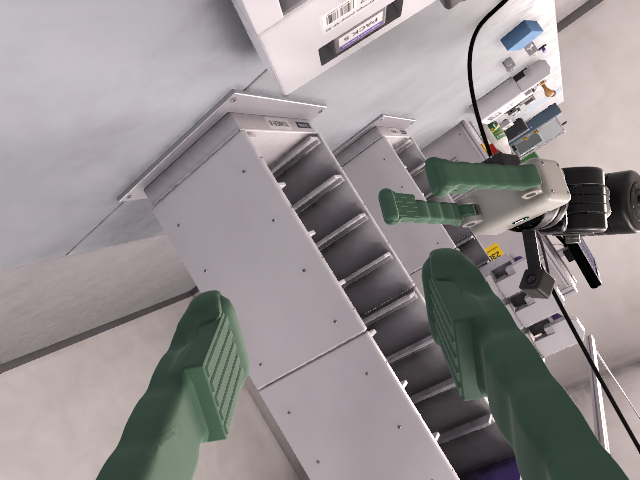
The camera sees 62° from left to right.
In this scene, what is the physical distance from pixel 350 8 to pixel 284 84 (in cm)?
11.4

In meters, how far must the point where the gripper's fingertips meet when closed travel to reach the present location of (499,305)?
0.057

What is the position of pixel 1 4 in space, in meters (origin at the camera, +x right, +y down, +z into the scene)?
(-0.218, -0.162, 0.362)

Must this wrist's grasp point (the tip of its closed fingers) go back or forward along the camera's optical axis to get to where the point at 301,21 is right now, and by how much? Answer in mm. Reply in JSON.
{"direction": "forward", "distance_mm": 297}

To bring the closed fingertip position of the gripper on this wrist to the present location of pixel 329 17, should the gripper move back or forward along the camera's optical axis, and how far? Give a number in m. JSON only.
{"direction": "forward", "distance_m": 0.319}

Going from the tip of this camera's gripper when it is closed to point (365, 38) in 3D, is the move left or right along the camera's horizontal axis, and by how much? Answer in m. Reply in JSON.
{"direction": "right", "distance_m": 0.046}

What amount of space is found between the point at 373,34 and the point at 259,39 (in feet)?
0.583

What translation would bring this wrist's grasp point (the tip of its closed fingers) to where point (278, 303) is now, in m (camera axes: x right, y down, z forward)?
(-0.061, 0.061, 0.547)

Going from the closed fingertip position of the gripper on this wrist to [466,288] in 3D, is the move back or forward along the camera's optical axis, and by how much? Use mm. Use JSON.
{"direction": "back", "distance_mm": 25}

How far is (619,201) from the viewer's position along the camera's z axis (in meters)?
0.614

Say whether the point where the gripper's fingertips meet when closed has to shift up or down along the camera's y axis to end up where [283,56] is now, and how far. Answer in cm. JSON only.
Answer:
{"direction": "up", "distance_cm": 20.4}

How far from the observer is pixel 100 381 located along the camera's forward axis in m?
5.671

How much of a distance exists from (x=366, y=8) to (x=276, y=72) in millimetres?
108

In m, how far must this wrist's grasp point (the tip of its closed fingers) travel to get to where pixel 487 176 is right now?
0.331

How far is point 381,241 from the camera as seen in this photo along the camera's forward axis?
89.8cm

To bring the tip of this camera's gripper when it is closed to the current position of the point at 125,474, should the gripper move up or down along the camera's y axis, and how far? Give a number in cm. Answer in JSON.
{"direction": "down", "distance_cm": 2.2}

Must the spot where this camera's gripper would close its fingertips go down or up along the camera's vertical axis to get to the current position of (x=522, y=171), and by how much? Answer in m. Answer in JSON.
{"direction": "up", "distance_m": 0.089}

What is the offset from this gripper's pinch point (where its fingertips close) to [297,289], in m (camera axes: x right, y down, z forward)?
(-0.034, 0.040, 0.531)

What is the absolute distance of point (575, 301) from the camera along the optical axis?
5.353 meters

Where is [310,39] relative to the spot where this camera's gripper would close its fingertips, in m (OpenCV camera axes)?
(-0.013, -0.221, 0.339)
